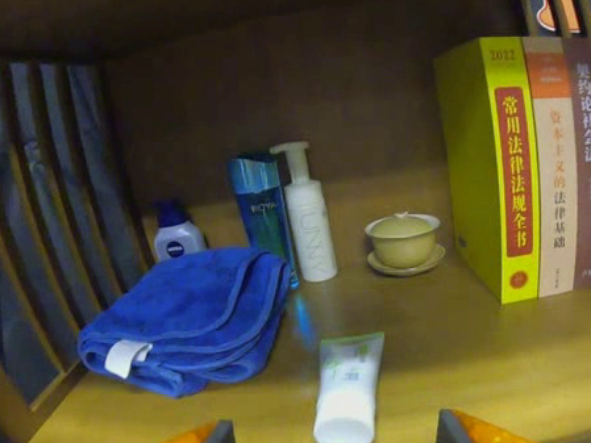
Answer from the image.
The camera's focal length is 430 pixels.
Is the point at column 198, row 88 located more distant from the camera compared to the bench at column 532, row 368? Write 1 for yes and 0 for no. 1
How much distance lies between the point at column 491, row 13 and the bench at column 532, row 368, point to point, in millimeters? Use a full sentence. The Euclidean distance from the point at column 491, row 13 to the bench at column 532, row 368 measures 498 millimeters.
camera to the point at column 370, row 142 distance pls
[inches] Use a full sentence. The depth of the point at column 370, row 142 is 21.6 inches.
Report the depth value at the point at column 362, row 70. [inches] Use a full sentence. The point at column 362, row 70 is at a depth of 20.6 inches.
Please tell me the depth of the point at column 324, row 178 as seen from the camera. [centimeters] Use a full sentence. Seen from the camera, the point at column 324, row 178 lies at a depth of 57.0 centimeters.
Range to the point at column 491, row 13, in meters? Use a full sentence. The depth of the point at column 491, row 13 is 0.470 meters.
